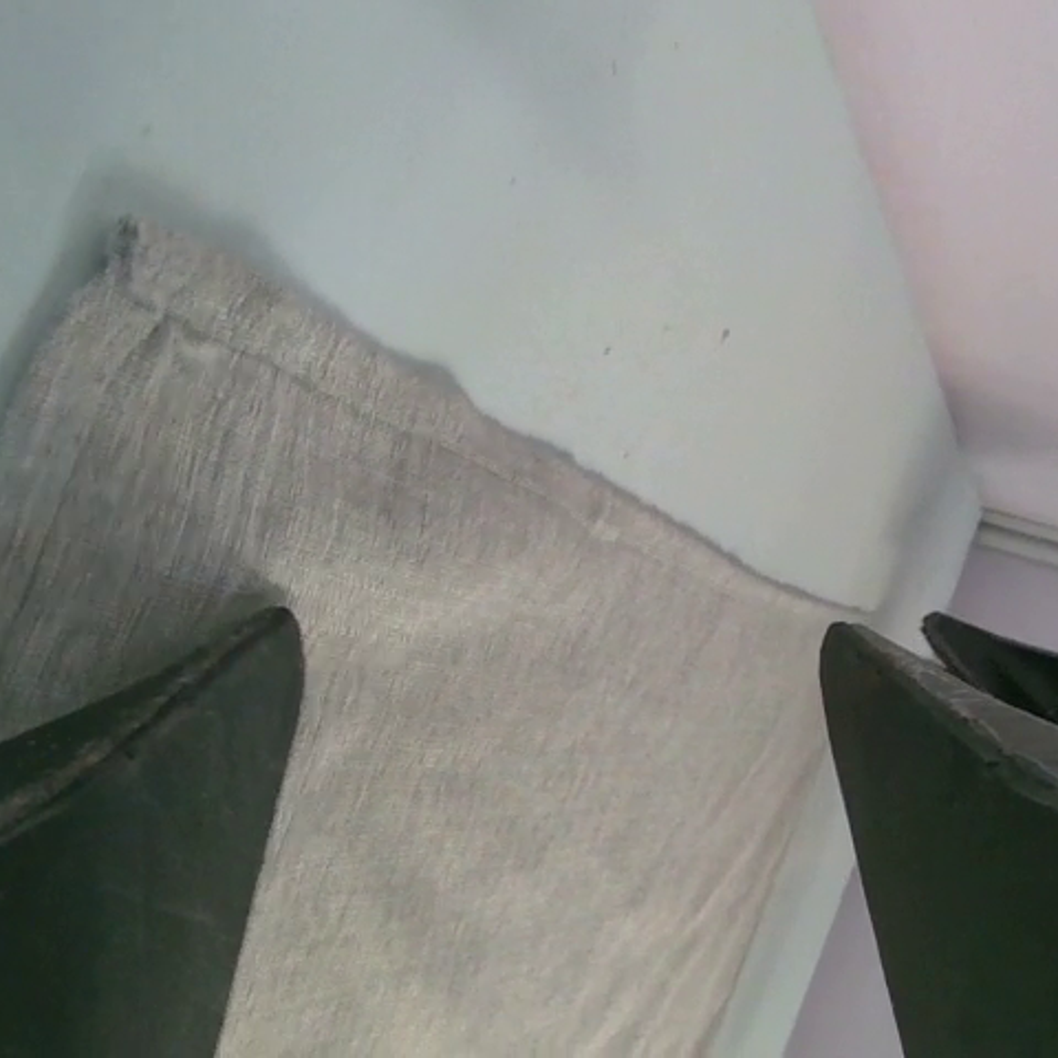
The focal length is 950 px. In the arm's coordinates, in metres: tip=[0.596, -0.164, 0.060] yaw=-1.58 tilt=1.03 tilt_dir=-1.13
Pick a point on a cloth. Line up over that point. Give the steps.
Cloth: at (560, 748)
Spot straight below the gripper: (383, 578)
Offset right in the image ≈ 0.056 m
Offset up in the image ≈ -0.080 m
Image right, in the arm's axes = (cos(yaw), sin(yaw)) = (cos(-1.58), sin(-1.58)) = (-0.009, -1.000)
Image up, in the arm's axes = (-sin(yaw), cos(yaw)) = (1.000, -0.009)
Move = offset right · image right + offset up · image up = 0.056 · (-0.009, -1.000) + (-0.080) · (1.000, -0.009) = (-0.081, -0.055) m
New position = tip + move = (0.596, -0.164) + (-0.081, -0.055) = (0.515, -0.219) m
Length of the move = √((-0.081)² + (-0.055)²) = 0.098 m
Lined up already (within 0.02 m)? 0.098 ≥ 0.02, so no
